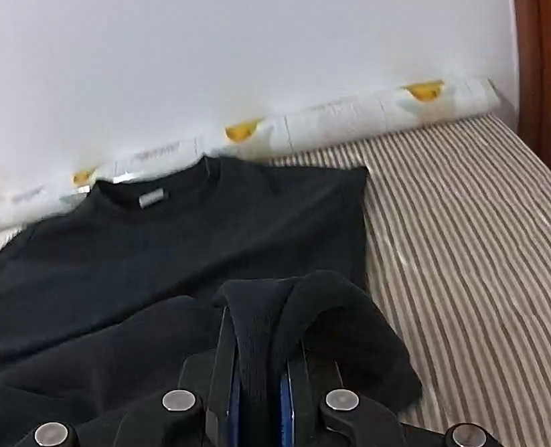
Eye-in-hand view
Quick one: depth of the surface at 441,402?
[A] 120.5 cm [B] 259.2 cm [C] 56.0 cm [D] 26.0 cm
[D] 26.0 cm
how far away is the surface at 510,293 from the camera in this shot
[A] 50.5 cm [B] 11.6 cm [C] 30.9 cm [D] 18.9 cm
[C] 30.9 cm
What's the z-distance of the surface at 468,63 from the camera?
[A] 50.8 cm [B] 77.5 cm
[A] 50.8 cm
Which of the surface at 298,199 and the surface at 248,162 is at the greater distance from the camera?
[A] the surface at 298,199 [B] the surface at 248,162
[B] the surface at 248,162
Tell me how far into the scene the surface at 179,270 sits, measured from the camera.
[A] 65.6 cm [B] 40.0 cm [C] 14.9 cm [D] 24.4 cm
[B] 40.0 cm
